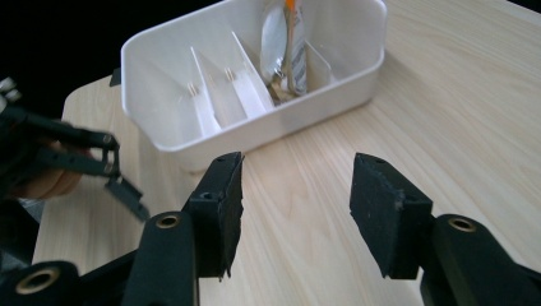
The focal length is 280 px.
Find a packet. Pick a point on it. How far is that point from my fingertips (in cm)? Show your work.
Where the fingertips would meet: at (291, 174), depth ≈ 11.2 cm
Packet: at (282, 64), depth ≈ 26.1 cm
Forward = object depth - fingertip depth = 26.1 - 11.2 = 14.9 cm
Right of the fingertips ≈ 0.3 cm
Down from the fingertips ≈ -9.3 cm
Total distance = sqrt(forward^2 + right^2 + down^2) = sqrt(14.9^2 + 0.3^2 + (-9.3)^2) = 17.6 cm
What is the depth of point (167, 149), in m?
0.238
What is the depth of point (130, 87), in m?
0.243
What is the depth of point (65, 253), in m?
0.262
